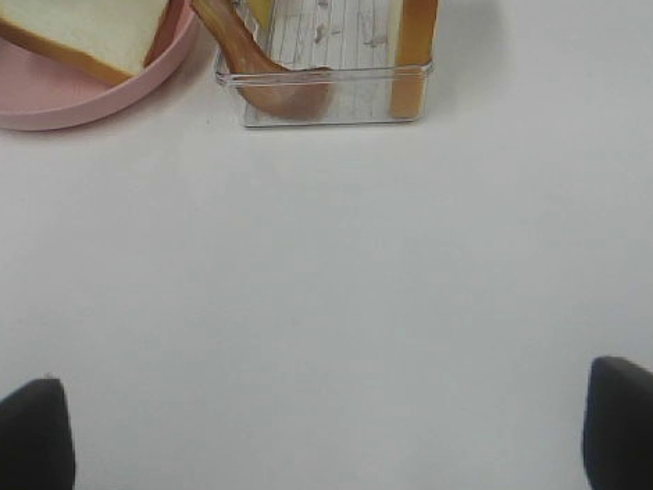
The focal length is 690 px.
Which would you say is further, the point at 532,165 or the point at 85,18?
the point at 85,18

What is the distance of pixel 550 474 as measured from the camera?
12.53 inches

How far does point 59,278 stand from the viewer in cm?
40.3

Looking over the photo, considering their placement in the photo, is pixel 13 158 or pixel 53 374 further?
pixel 13 158

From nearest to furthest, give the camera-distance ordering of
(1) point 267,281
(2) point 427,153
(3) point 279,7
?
1. (1) point 267,281
2. (2) point 427,153
3. (3) point 279,7

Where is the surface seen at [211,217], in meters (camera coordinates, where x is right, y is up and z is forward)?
(-0.069, 0.017, 0.417)

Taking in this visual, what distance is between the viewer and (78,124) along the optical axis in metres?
0.473

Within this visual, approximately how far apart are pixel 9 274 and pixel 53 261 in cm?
2.6

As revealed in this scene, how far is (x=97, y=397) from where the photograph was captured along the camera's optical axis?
1.179 ft

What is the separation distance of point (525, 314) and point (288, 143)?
0.599 feet

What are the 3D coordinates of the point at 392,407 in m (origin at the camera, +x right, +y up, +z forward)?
(0.032, -0.079, 0.341)

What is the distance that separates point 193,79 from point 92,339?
0.668ft

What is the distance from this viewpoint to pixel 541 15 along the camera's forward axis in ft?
1.603

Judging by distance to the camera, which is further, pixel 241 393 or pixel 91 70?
pixel 91 70

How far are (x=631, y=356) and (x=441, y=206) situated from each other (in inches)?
5.03

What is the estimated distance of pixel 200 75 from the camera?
0.490 m

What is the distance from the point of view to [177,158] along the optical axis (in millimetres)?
448

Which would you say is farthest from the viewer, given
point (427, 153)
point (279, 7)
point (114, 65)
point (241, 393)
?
point (279, 7)

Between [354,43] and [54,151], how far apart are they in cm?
21.9

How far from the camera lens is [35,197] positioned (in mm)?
440

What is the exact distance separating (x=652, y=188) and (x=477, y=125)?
107 mm

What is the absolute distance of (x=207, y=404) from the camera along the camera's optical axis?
351mm

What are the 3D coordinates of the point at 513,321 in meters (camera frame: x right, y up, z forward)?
(0.096, -0.039, 0.360)
